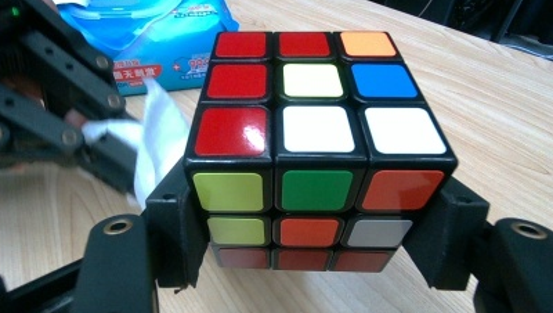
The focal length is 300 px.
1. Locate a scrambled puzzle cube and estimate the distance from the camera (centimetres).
x=315, y=141, 6cm
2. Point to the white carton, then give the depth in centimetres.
can't see any white carton
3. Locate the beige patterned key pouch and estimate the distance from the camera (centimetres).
not in this picture
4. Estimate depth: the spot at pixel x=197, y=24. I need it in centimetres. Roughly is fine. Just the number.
27
